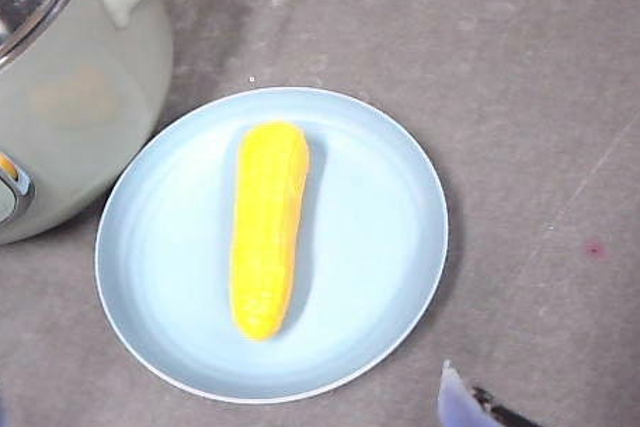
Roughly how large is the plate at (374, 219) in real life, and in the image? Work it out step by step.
Physical size ≈ 19.8 cm
Edges: (97, 245), (445, 245)
Apparent size = 445 - 97 = 348 px
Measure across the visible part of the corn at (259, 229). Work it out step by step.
Physical size ≈ 3.4 cm
Edges: (235, 228), (297, 233)
Apparent size = √((297 - 235)² + (233 - 228)²) = 62 px
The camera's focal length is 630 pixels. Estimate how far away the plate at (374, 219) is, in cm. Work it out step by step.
Distance from the camera = focal length × physical size / apparent size = 630 × 19.8 / 348 = 35.8 cm
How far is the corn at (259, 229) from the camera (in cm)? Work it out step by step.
Distance from the camera = focal length × physical size / apparent size = 630 × 3.4 / 62 = 34.5 cm
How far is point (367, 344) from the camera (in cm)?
32.8
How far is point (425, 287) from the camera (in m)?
0.326
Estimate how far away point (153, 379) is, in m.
0.357
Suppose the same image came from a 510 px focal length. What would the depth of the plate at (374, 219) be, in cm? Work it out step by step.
Distance from the camera = focal length × physical size / apparent size = 510 × 19.8 / 348 = 29.0 cm
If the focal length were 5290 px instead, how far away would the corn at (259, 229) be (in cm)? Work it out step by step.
Distance from the camera = focal length × physical size / apparent size = 5290 × 3.4 / 62 = 290.1 cm
